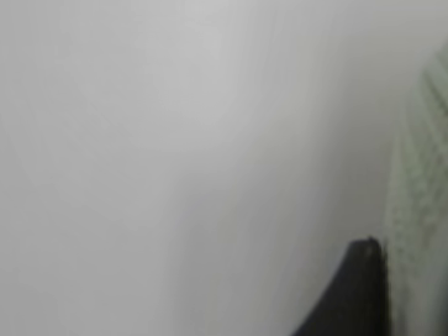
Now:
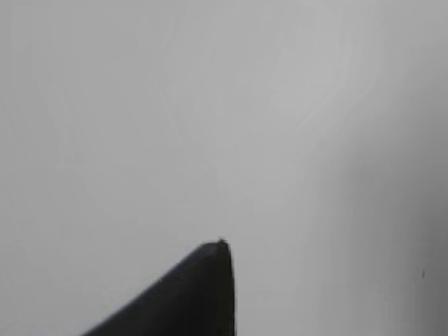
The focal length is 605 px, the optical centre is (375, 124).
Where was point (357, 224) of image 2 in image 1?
out of view
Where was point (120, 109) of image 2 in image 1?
out of view
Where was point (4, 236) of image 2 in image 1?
out of view
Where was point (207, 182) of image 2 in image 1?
out of view
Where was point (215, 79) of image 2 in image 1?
out of view
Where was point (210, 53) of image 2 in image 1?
out of view
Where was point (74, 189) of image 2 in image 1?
out of view
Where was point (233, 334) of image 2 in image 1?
on the gripper
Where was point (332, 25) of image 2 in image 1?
out of view
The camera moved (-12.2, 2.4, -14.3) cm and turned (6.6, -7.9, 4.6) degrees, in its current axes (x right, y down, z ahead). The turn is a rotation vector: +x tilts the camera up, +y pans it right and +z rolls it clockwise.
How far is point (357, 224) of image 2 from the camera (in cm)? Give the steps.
Same point in image 1: out of view, so can't triangulate
Depth ≈ 35.2 cm
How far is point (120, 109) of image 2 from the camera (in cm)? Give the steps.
Same point in image 1: out of view, so can't triangulate
Depth ≈ 35.2 cm
